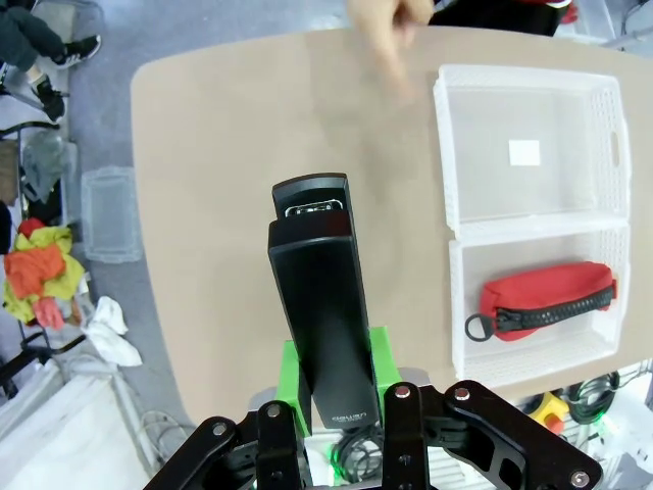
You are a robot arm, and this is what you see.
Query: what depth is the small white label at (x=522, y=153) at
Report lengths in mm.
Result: 467 mm
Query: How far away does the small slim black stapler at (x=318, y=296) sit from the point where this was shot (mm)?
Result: 115 mm
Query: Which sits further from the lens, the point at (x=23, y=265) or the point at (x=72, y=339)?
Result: The point at (x=72, y=339)
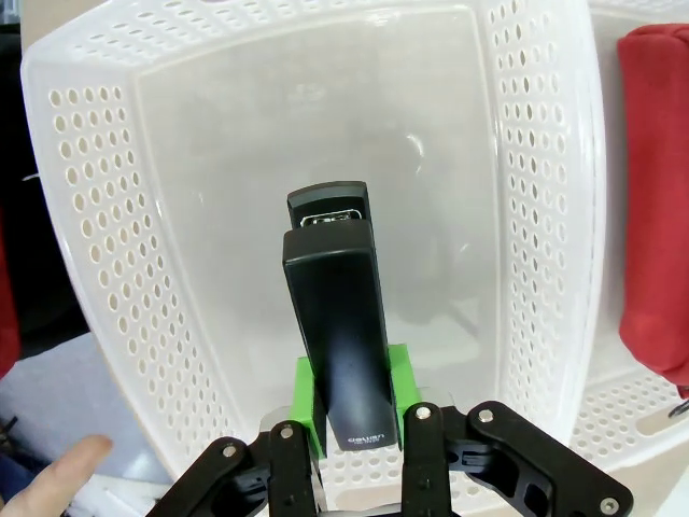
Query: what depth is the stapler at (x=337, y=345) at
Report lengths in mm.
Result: 121 mm
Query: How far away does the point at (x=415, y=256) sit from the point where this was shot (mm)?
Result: 209 mm
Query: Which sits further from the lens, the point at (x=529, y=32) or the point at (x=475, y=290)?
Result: The point at (x=475, y=290)
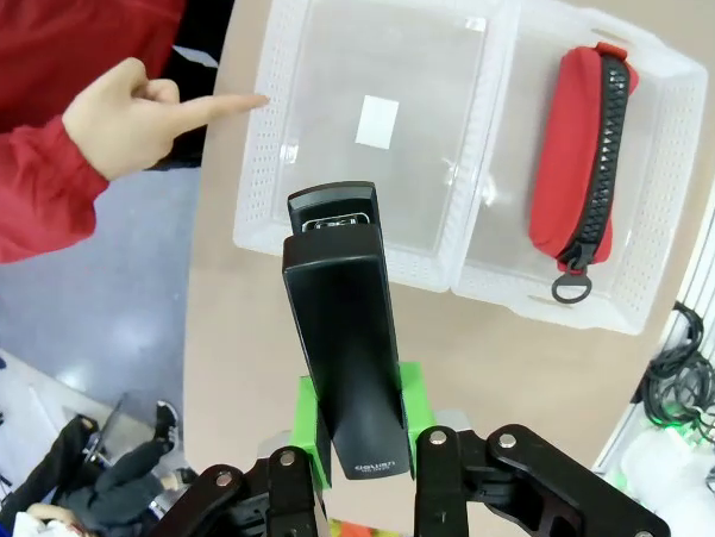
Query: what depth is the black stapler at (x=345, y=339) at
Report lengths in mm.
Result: 117 mm
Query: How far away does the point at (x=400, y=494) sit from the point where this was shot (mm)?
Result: 565 mm
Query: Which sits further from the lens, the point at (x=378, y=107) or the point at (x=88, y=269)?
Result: The point at (x=88, y=269)
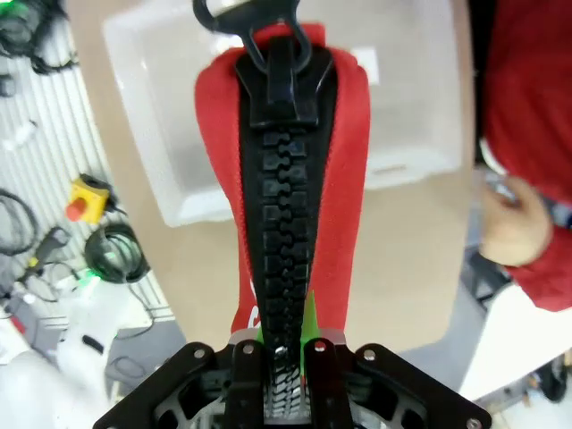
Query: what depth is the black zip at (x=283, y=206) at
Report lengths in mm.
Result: 89 mm
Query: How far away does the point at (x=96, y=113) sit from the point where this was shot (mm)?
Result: 409 mm
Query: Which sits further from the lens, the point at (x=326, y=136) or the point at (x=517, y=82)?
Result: The point at (x=517, y=82)
